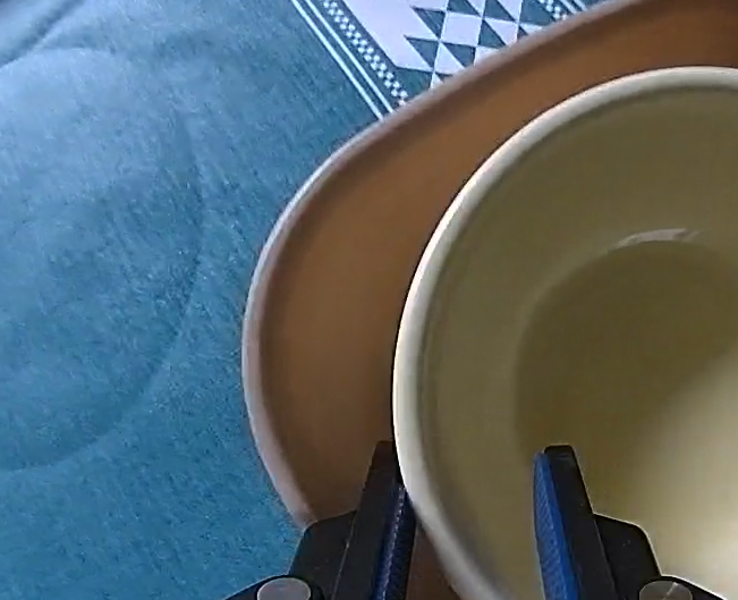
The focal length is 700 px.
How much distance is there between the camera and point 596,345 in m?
0.135

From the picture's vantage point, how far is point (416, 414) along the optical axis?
10.2cm

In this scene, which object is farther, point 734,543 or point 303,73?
point 303,73

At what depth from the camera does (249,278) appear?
7.25 inches

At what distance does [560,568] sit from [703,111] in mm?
78

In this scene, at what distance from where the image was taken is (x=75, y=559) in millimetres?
176

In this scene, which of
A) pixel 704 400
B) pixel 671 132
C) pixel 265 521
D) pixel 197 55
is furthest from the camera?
pixel 197 55

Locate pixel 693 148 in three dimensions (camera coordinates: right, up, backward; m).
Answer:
(0.057, 0.027, -0.113)

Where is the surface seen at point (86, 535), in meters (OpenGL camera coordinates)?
(-0.081, -0.065, -0.177)

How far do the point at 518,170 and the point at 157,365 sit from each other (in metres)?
0.117

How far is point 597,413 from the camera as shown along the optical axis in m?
0.137

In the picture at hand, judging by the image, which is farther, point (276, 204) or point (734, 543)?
point (276, 204)

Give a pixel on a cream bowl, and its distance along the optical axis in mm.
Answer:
[702, 321], 131 mm

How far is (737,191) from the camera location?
0.117m

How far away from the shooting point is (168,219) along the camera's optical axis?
0.624 feet

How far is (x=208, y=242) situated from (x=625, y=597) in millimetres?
145

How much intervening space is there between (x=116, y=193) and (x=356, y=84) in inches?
2.99

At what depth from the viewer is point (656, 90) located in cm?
10.3
